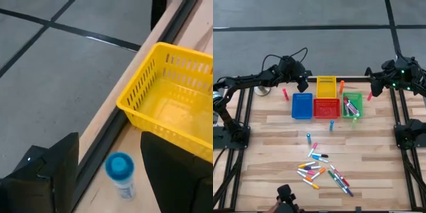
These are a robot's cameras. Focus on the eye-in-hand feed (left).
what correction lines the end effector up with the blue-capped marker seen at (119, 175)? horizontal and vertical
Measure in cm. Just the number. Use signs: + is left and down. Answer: [-0.6, 2.5]
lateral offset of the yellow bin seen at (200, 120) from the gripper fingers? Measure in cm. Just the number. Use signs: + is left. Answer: -12.3
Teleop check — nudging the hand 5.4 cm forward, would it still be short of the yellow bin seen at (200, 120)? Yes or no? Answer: yes
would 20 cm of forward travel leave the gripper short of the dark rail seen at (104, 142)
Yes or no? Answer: no
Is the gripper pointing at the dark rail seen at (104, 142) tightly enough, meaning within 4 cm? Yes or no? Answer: no
